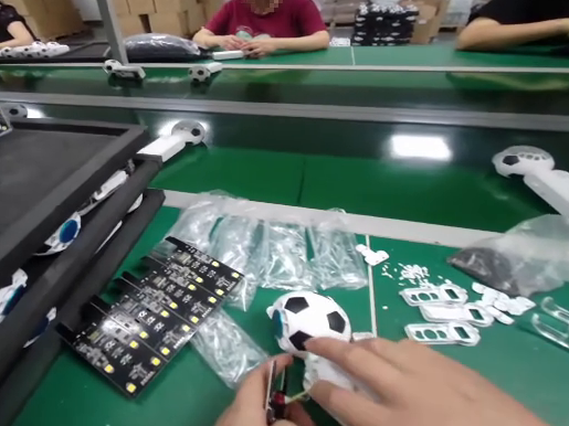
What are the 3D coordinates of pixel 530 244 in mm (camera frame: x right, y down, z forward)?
(242, 35, 440)

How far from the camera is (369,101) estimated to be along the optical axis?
168.2cm

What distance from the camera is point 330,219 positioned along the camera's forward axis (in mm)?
474

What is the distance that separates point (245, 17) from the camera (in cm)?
125.6

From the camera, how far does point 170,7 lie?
11.759 ft

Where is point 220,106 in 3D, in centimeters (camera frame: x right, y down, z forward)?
(-25.4, -58.2, 135.3)

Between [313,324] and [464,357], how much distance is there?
5.64 inches

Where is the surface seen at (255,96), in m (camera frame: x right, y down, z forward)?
(-0.125, -0.727, 1.556)

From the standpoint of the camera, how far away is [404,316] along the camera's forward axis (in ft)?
1.30

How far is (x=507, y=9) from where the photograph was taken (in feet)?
3.93

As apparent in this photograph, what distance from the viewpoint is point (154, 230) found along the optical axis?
0.45 m

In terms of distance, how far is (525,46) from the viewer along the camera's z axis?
120.6cm

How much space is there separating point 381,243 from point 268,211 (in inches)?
5.42

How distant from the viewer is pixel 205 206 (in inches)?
18.09
